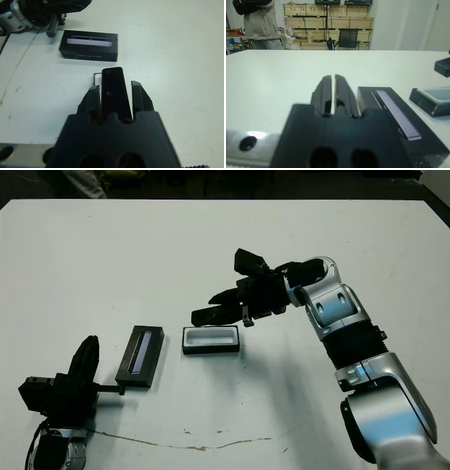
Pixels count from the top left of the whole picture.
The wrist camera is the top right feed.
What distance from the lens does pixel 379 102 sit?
122 millimetres

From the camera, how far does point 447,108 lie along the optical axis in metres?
0.13

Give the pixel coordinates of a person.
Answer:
(257, 19)

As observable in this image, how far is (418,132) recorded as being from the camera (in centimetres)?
8.9

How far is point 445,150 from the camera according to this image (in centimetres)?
7.6

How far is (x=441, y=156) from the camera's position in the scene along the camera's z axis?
75 millimetres

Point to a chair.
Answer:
(347,37)
